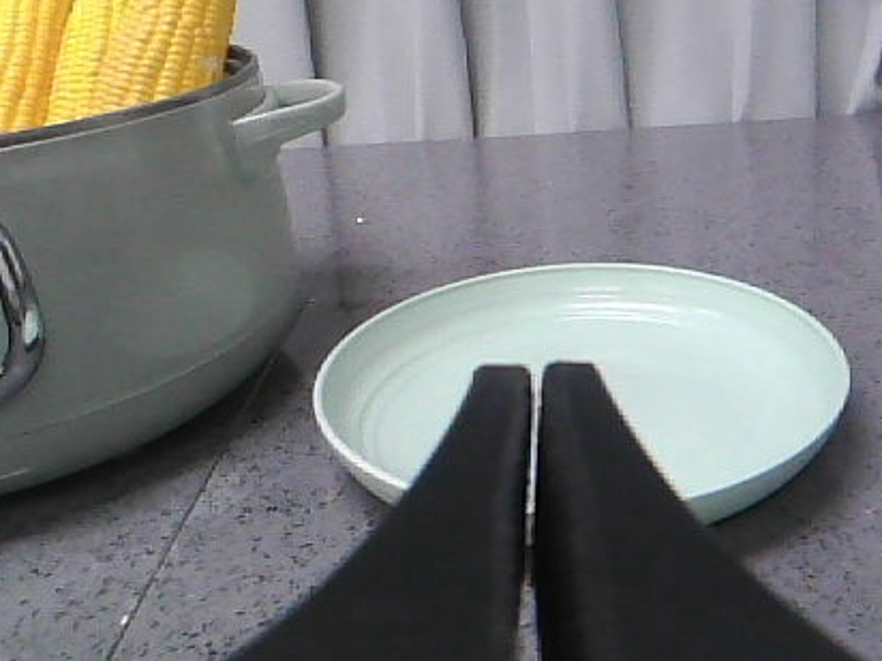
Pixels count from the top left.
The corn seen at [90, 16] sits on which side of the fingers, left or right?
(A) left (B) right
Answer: A
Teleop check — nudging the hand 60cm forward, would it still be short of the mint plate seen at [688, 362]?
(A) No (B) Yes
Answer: A
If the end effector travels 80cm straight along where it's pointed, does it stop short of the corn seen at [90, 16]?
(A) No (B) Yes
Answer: A
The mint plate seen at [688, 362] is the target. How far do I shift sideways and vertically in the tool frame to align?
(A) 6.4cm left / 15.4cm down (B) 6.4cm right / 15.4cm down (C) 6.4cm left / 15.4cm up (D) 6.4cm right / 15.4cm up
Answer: B
